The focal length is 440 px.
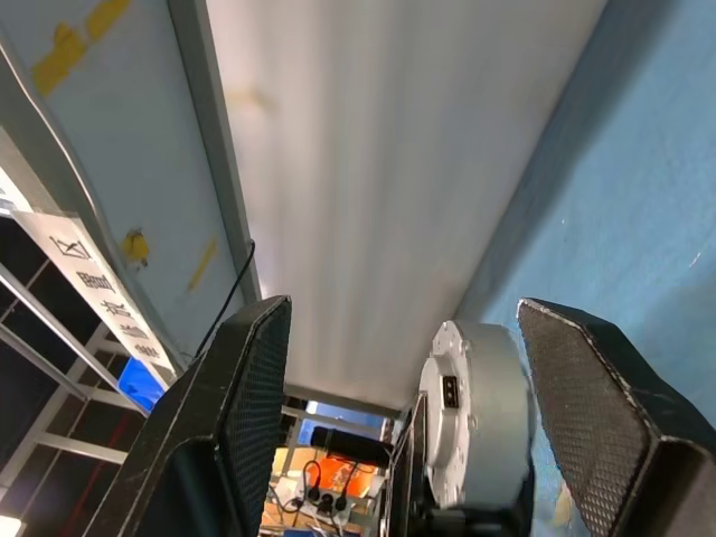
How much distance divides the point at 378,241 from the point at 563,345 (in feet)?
2.307

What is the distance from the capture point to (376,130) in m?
0.591

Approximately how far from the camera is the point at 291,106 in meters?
0.585

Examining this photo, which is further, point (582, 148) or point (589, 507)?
point (582, 148)

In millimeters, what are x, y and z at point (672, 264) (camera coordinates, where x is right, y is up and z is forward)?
(165, 4, 222)

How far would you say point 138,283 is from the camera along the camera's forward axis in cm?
40.8

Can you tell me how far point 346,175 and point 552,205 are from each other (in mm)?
326

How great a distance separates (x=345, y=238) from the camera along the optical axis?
0.796 m

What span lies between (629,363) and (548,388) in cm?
2.3

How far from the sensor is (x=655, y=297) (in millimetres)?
229

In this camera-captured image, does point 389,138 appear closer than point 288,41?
No

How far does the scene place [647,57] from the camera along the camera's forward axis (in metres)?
0.303

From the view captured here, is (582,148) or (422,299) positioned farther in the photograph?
(422,299)

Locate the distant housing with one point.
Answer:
(474, 421)

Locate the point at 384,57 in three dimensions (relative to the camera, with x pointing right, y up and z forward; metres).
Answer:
(0.038, 0.249, 0.506)

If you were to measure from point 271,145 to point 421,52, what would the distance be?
259 millimetres

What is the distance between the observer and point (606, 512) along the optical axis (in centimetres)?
6.9

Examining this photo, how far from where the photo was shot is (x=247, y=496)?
0.231 ft
